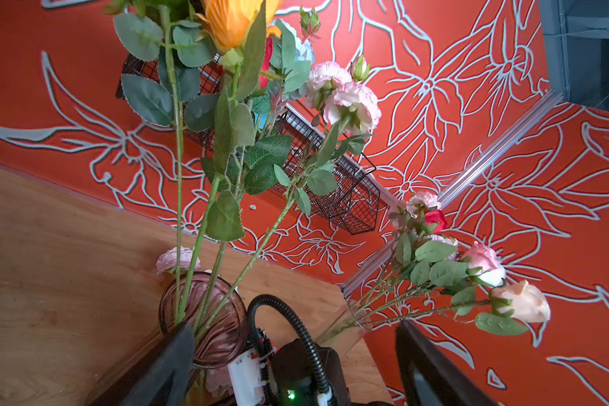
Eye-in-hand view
I need to line up with the frilly pink bloom located at (166, 261). How far sideways?
Probably 24.2 cm left.

by how far is the orange-yellow bloom located at (228, 16) above or below the gripper axis in the wrist cam image
A correction of 12.5 cm up.

With respect to the gripper, is the orange-yellow bloom located at (228, 16) located on the left or on the right?
I'm going with left.

find the forward offset of the orange-yellow bloom located at (228, 16) from the fingertips along the gripper's axis
Close to 15.7 cm.

